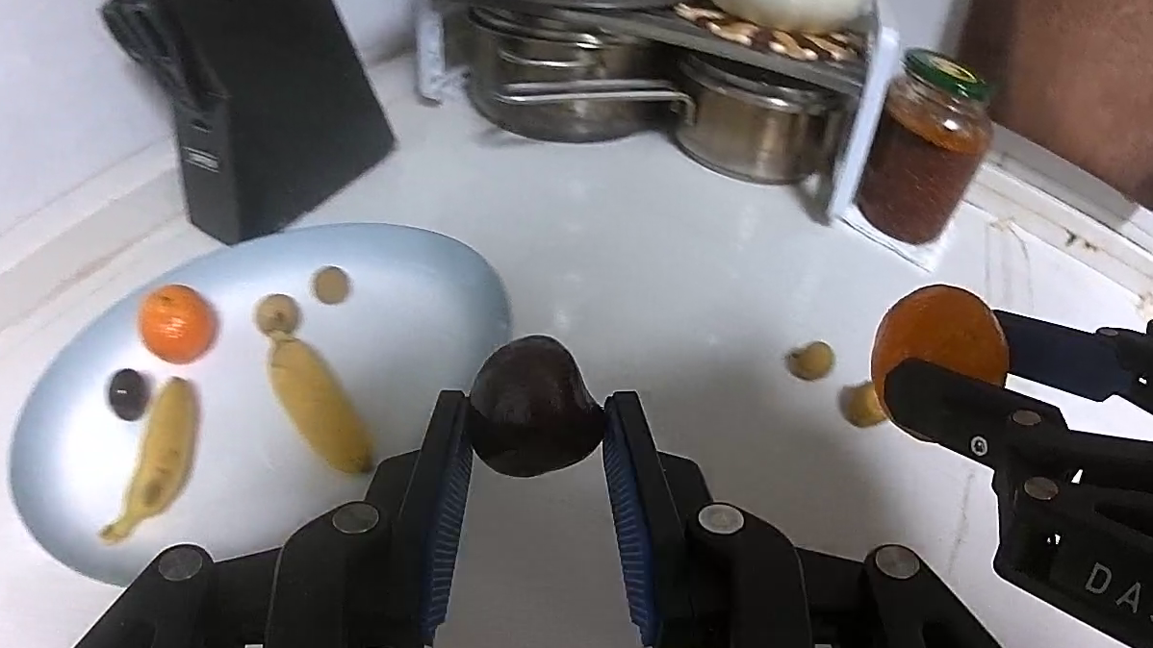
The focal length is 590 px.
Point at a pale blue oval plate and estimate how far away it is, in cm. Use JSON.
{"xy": [448, 279], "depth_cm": 35.6}
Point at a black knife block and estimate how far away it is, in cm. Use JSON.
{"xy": [265, 77], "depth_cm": 34.3}
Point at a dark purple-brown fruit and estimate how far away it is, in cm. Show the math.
Pixel: (534, 418)
Edge pixels: (492, 353), (563, 469)
Size in the image = √((563 - 492)² + (469 - 353)²) = 136 px
True size ≈ 2.7 cm
Depth = focal length · true size / size in the image = 590 · 2.7 / 136 = 11.7 cm
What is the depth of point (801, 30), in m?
0.41
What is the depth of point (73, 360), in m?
0.28
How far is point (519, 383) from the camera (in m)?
0.11
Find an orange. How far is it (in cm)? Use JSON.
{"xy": [940, 336], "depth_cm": 13.4}
